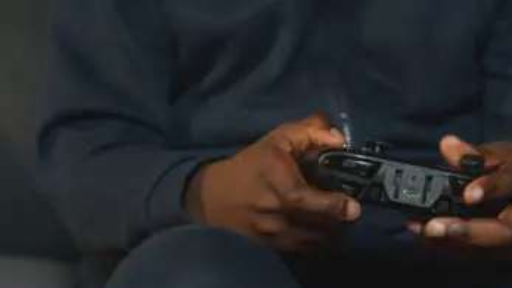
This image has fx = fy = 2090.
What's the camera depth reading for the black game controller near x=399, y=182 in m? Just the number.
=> 1.44
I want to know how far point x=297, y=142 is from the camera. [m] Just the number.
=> 1.52
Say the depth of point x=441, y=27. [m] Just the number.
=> 1.71
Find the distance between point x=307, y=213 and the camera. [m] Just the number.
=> 1.48
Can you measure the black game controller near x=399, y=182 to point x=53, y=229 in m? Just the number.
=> 0.52
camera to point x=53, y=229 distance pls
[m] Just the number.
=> 1.87
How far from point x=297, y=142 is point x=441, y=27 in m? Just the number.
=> 0.24
